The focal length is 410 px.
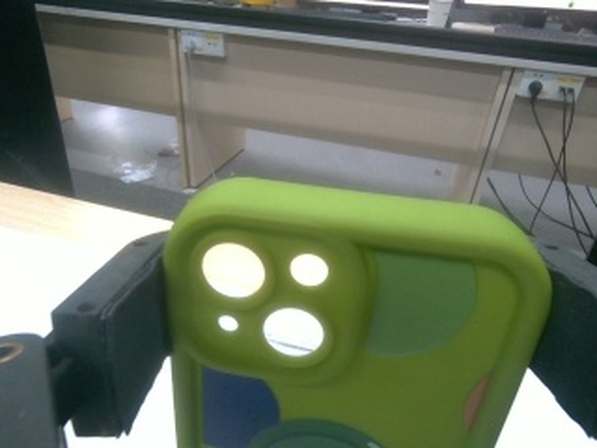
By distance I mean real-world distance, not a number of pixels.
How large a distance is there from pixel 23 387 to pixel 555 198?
169.2 cm

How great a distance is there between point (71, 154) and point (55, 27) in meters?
0.66

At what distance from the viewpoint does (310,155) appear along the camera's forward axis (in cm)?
223.0

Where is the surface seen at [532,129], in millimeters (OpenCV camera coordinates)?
(759, -306, 1303)

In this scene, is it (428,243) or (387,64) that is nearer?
(428,243)

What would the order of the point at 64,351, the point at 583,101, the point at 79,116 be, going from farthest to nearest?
1. the point at 79,116
2. the point at 583,101
3. the point at 64,351

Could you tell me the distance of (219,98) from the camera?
5.195 ft

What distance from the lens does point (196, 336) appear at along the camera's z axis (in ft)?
0.29

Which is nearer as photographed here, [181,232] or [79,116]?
[181,232]

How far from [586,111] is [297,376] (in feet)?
4.89

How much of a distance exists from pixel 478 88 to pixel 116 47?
4.415 ft

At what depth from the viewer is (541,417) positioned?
0.25 meters

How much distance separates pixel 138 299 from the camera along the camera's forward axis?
7.4cm

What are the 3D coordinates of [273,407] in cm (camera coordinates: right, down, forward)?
(-0.6, 4.1, 9.0)

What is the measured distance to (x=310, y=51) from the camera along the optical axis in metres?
1.39

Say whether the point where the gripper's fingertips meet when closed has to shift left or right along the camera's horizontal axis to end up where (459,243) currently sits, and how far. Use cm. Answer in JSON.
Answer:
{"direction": "right", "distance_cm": 2.1}

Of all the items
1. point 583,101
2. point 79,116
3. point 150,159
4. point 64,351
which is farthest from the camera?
point 79,116

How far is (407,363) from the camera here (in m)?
0.08

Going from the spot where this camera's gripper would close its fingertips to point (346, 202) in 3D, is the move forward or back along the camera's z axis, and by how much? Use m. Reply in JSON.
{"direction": "back", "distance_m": 0.031}

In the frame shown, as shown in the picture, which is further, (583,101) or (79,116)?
(79,116)

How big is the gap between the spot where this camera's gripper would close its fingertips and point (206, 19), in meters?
1.04

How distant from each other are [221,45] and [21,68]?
2.052 feet

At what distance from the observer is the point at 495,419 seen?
0.09 m

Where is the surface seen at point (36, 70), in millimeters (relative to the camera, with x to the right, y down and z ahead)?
(-756, -444, 1164)

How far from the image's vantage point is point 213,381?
9.0 centimetres

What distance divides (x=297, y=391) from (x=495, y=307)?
0.04m

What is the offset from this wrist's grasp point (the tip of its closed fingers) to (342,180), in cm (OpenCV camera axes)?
(20.7, -22.3, 188.9)
